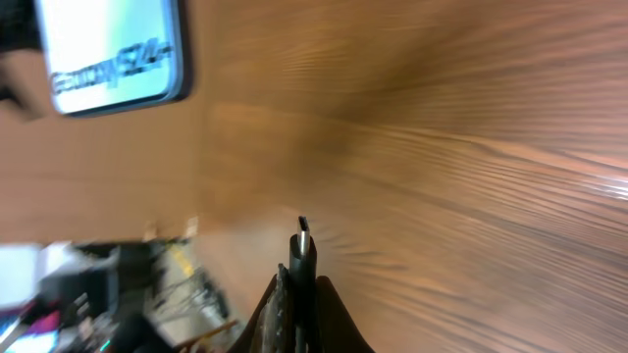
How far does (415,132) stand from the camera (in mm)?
382

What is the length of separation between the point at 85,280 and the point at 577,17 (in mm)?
3945

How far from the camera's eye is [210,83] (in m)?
0.840

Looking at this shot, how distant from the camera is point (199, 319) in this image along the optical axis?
2.781 meters

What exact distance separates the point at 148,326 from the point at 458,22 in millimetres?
2085

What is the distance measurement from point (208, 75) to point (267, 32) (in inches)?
11.02

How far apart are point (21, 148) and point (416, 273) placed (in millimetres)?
774

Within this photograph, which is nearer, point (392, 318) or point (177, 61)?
point (177, 61)

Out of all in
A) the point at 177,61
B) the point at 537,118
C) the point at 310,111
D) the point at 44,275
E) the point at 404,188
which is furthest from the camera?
the point at 44,275

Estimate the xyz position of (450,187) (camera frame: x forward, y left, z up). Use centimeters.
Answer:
(34.7, -15.2, -1.4)

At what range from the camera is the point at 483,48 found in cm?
32.9

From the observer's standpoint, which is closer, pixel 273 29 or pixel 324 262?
pixel 324 262

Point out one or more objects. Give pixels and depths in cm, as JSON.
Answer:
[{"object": "phone", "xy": [112, 49], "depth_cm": 9.7}]

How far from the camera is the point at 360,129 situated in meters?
0.447

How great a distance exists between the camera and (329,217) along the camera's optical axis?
48.3cm

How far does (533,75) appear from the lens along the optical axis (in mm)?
295

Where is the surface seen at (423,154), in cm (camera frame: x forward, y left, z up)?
(37.3, -13.1, 2.4)

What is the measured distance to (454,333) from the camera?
33.4 cm
